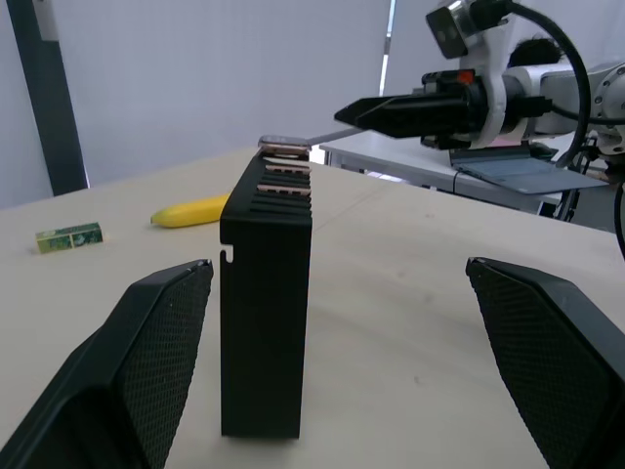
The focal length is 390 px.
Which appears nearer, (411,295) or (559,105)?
(559,105)

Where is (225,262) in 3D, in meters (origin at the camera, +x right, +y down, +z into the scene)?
(-0.045, 0.014, 0.199)

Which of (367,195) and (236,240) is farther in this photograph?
(367,195)

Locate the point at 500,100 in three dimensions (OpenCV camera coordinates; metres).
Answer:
(0.149, -0.107, 0.302)

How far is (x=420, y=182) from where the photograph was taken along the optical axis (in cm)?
109.5

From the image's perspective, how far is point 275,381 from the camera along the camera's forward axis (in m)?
0.226

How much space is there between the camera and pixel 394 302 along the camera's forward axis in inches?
16.43

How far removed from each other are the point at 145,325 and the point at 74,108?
0.862m

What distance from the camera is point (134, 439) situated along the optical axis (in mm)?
61

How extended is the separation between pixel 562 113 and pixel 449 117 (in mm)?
102

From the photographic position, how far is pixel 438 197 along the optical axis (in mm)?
761

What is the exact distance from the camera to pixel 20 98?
68.3 centimetres

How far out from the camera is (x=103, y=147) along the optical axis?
0.815 m

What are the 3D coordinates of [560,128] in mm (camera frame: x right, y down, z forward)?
(217, -93, 332)

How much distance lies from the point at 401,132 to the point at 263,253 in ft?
0.569

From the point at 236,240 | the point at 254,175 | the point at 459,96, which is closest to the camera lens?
the point at 236,240

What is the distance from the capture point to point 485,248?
55.7 centimetres

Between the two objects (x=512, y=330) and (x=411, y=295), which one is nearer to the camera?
(x=512, y=330)

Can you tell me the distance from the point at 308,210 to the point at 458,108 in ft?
0.584

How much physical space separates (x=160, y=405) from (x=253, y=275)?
0.130m

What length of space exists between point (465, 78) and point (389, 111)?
72 mm

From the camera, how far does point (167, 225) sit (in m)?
0.532

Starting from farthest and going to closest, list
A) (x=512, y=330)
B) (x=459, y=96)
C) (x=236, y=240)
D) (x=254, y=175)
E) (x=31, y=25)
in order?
(x=31, y=25), (x=459, y=96), (x=254, y=175), (x=236, y=240), (x=512, y=330)
